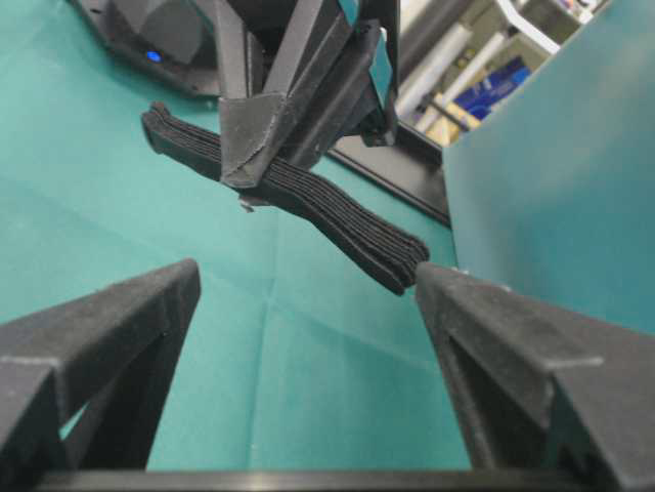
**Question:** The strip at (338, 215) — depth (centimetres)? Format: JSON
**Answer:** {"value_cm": 19.0}

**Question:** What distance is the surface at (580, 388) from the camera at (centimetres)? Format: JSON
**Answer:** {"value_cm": 8.3}

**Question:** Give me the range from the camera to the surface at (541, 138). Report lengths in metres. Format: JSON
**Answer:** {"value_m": 0.725}

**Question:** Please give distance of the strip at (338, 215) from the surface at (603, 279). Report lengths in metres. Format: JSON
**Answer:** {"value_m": 0.424}

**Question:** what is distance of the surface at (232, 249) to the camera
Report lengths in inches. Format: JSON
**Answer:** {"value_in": 21.1}

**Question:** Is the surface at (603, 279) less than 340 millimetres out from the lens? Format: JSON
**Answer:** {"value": false}

